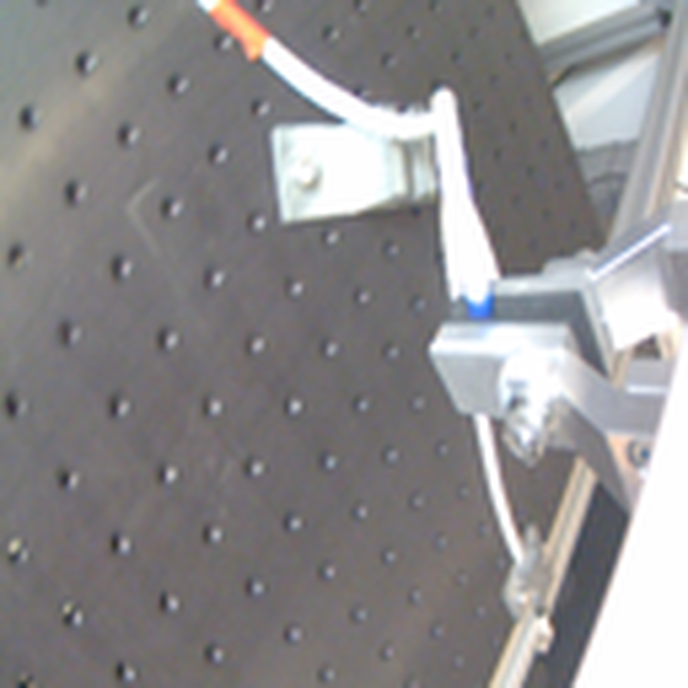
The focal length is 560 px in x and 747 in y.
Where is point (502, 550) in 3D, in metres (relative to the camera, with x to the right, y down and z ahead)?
(0.093, 0.089, 0.304)

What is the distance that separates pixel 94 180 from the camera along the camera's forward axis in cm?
17.4

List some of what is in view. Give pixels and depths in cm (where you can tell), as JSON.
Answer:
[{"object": "fixture", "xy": [352, 169], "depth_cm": 23.5}, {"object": "cable", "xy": [459, 190]}]

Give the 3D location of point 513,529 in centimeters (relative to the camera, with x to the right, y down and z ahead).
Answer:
(9.8, 7.9, 30.1)

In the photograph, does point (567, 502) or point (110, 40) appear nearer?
point (110, 40)

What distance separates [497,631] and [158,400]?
0.725 feet

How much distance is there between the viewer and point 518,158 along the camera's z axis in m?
0.322

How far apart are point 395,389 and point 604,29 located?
35.22 inches

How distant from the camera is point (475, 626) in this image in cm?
28.9

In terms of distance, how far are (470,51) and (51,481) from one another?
26.6 centimetres

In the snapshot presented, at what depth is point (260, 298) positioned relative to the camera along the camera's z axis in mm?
213

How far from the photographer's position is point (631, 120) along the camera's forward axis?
100.5cm

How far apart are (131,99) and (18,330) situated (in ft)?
0.233

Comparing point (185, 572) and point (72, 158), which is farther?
point (185, 572)

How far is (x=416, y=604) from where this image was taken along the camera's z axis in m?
0.261

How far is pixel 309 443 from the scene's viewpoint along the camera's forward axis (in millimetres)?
225

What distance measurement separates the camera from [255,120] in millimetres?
213

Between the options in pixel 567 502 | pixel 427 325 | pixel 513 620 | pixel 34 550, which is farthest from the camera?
pixel 567 502
